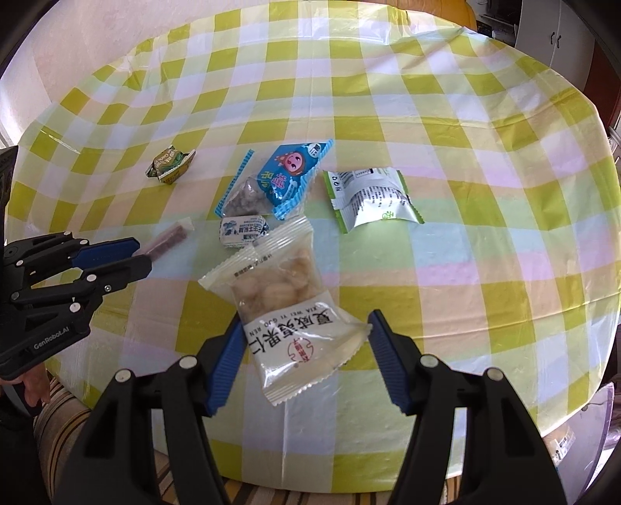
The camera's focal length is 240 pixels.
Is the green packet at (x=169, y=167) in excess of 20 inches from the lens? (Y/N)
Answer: N
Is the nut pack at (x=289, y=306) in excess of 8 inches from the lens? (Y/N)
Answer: N
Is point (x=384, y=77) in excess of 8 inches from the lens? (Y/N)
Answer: Y
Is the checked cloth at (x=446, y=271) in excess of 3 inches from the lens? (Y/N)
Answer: Y
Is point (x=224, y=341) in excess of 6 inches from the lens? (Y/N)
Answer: N
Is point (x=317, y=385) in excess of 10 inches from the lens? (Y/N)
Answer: N
